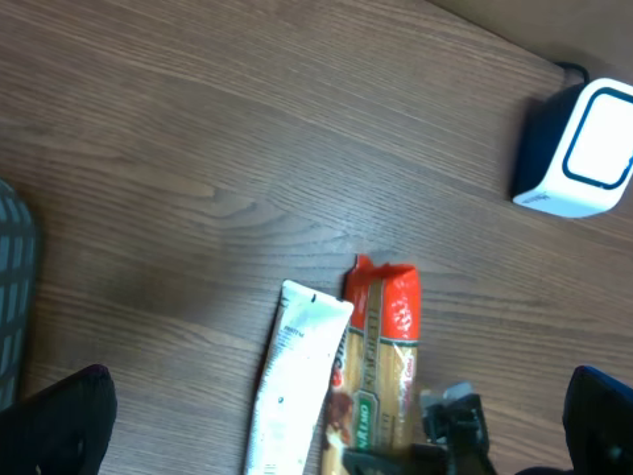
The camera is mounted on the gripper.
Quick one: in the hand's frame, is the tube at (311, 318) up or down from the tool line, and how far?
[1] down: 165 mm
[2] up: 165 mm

1

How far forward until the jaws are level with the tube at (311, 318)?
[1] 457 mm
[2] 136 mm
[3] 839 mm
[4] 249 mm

4

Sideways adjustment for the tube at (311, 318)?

left: 20 mm

